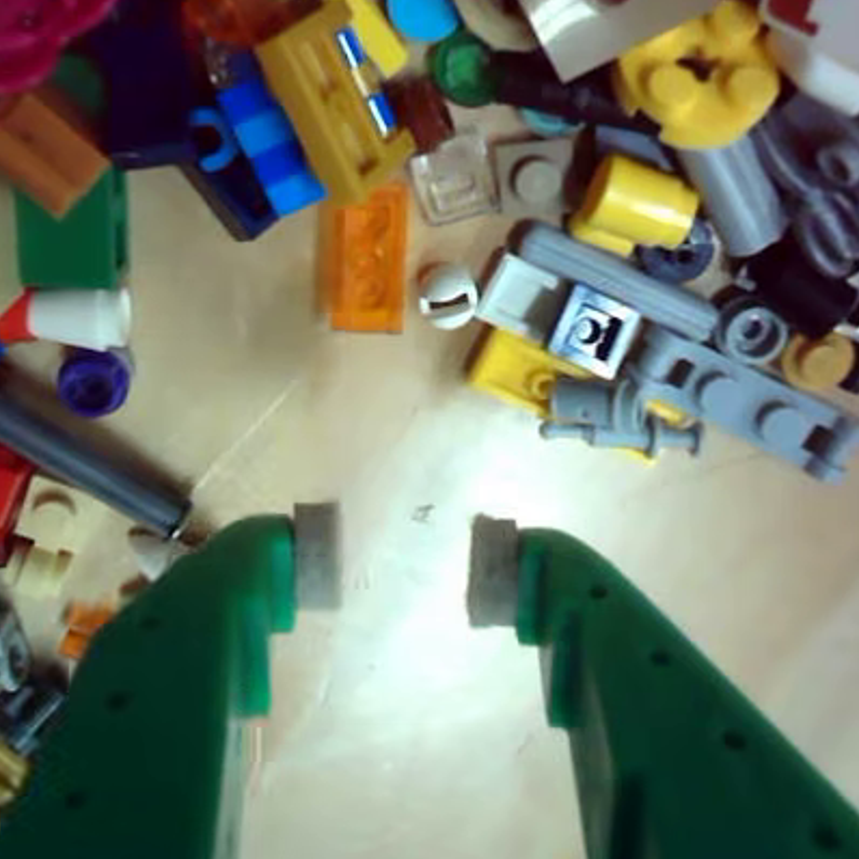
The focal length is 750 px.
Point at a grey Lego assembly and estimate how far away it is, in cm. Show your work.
Position in the image: (683, 374)
Opposite edges: (638, 351), (852, 454)
Size in pixels = sqrt((852 - 638)^2 + (454 - 351)^2) = 237 px
Physical size: about 3.2 cm
Distance from the camera = focal length * physical size / size in pixels = 750 * 3.2 / 237 = 10.1 cm
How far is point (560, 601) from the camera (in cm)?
8.4
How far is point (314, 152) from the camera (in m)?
0.08
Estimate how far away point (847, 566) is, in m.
0.11
